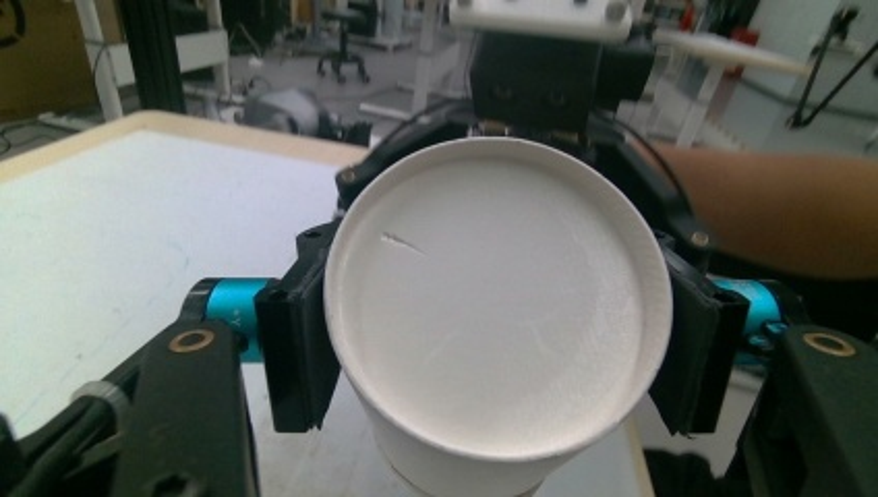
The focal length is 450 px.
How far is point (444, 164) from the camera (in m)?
0.088
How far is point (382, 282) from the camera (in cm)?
8.4
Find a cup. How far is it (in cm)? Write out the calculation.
Pixel: (498, 311)
Opposite edges: (423, 149), (573, 456)
Apparent span = √((573 - 423)² + (456 - 149)²) = 342 px
Actual span ≈ 5.9 cm
Distance = focal length × actual span / apparent span = 450 × 5.9 / 342 = 7.8 cm
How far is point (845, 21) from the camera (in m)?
2.223
